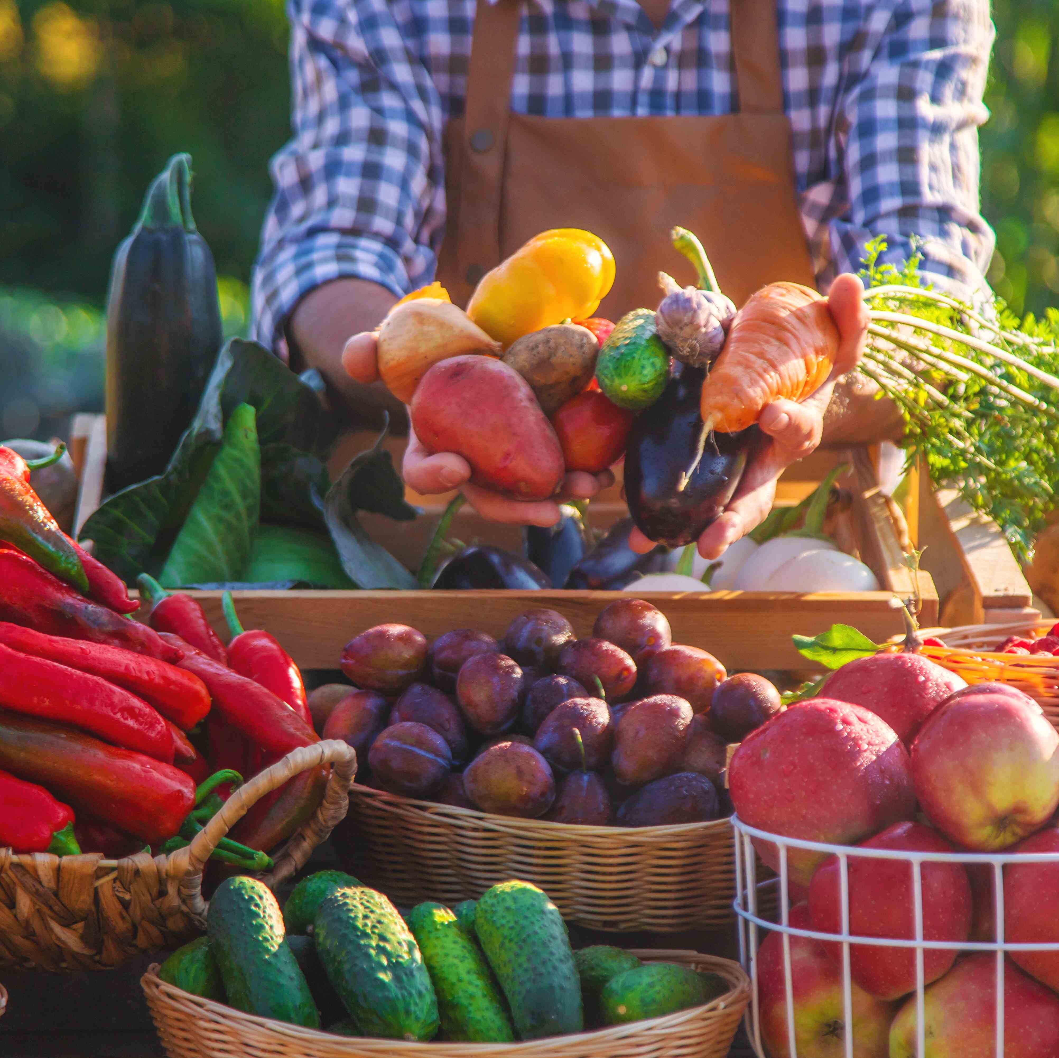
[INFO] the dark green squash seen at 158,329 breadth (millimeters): 77
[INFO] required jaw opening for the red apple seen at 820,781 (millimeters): 72
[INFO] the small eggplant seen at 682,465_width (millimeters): 61
